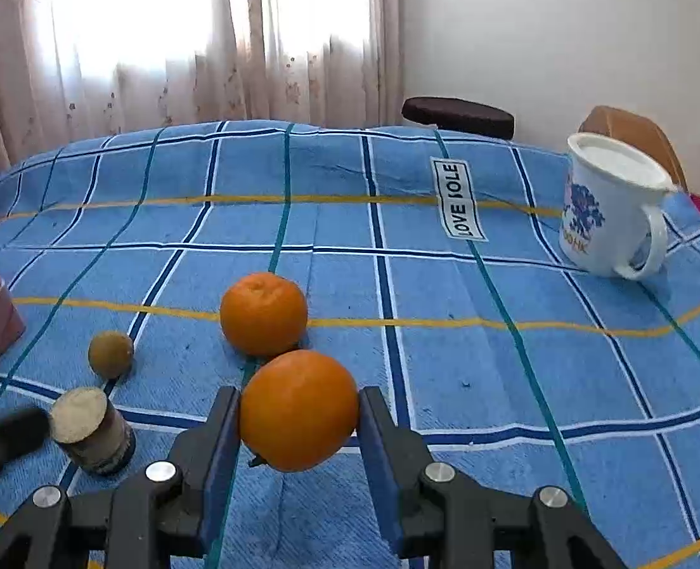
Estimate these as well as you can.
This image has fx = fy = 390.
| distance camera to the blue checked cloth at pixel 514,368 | 19.7 centimeters. |
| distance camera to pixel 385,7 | 187.1 centimeters. |
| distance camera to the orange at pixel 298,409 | 10.5 centimeters. |
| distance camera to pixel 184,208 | 34.3 centimeters. |
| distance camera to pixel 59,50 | 70.8 centimeters. |
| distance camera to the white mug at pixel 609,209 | 24.9 centimeters. |
